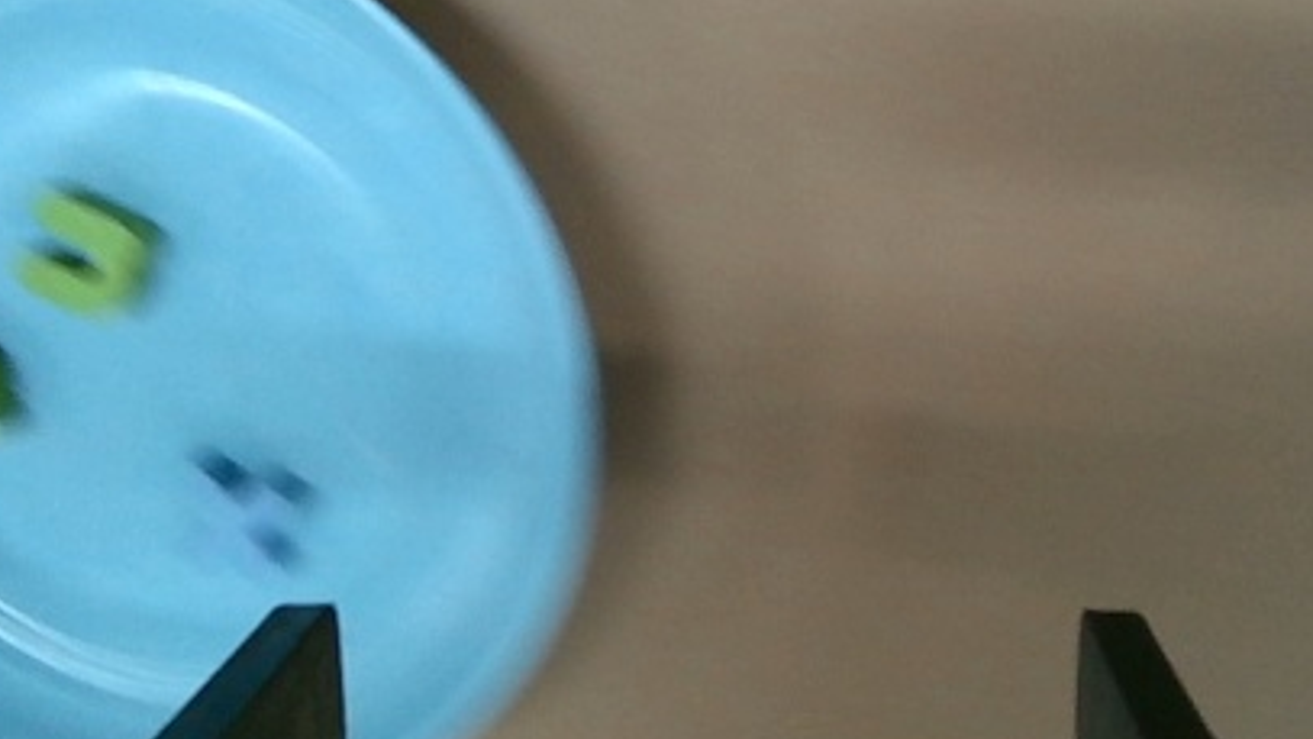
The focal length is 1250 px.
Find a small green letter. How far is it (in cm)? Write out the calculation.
Pixel: (91, 272)
Opposite edges: (74, 307), (104, 202)
Size in pixels = sqrt((104 - 74)^2 + (307 - 202)^2) = 109 px
Real size ≈ 2.3 cm
Depth = focal length * real size / size in pixels = 1250 * 2.3 / 109 = 26.4 cm
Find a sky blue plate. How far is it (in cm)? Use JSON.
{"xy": [337, 401], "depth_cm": 26.3}
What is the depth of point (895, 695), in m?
0.27
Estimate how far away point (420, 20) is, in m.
0.25
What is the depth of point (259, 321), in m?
0.26
